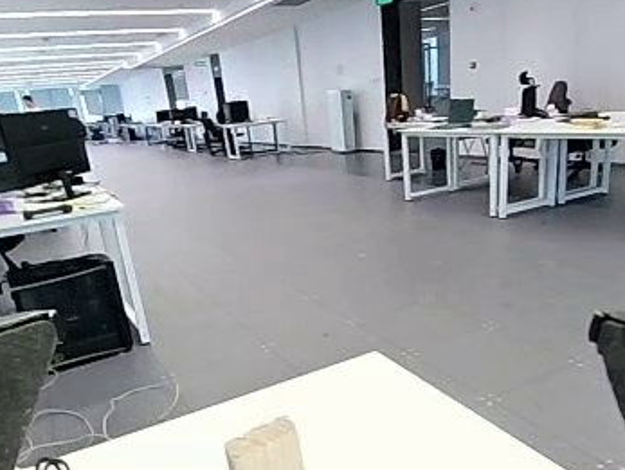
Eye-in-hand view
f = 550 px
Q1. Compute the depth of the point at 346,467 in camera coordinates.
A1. 58.8 cm or so.

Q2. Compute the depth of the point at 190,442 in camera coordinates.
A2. 65.6 cm or so.

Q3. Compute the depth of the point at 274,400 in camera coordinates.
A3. 72.9 cm or so.

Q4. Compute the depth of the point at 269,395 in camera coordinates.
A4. 74.7 cm or so.

